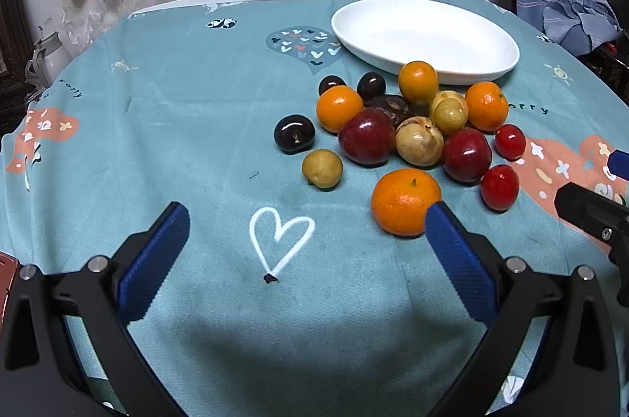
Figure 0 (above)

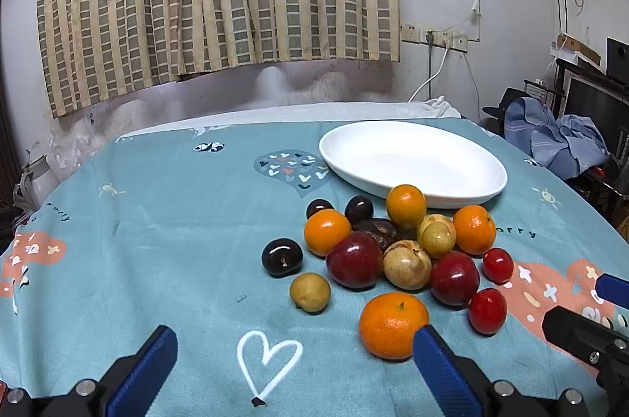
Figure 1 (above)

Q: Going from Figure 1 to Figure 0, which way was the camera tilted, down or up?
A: down
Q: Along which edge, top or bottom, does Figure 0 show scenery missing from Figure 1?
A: bottom
